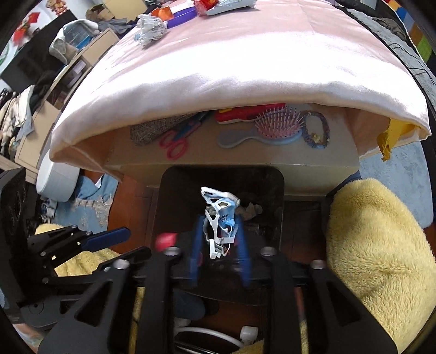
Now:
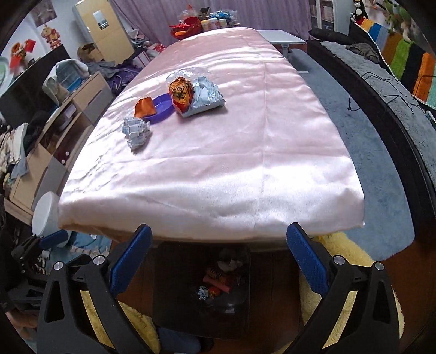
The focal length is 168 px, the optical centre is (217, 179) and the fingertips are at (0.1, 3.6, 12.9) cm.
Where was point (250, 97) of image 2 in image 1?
[282, 5]
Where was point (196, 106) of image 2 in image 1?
[222, 5]
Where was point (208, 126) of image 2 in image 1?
[237, 16]
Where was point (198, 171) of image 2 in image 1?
[230, 36]
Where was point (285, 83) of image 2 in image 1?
[319, 4]
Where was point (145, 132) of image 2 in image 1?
[162, 28]
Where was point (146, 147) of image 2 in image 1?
[162, 40]
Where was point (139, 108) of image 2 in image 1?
[156, 15]
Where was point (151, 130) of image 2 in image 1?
[168, 30]
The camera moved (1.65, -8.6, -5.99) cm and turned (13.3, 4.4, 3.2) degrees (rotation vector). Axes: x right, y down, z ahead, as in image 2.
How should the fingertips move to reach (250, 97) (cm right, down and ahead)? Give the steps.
Same point in image 1: (282, 5)
Lens distortion: too large to triangulate
Depth by eye ≈ 24.4 cm
Right of the camera ≈ 5.2 cm
Down from the camera ≈ -13.1 cm
Offset = (right, down, depth) - fingertips = (5.2, -13.1, 24.4) - (0.1, 3.6, 12.9) = (5.1, -16.7, 11.5) cm
If I closed now, would that point be between the fingertips? no
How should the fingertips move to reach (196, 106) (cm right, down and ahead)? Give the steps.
Same point in image 1: (222, 5)
Lens distortion: too large to triangulate
Depth by eye ≈ 24.1 cm
Right of the camera ≈ -3.2 cm
Down from the camera ≈ -11.2 cm
Offset = (right, down, depth) - fingertips = (-3.2, -11.2, 24.1) - (0.1, 3.6, 12.9) = (-3.3, -14.8, 11.2) cm
If I closed now, would that point be between the fingertips? no
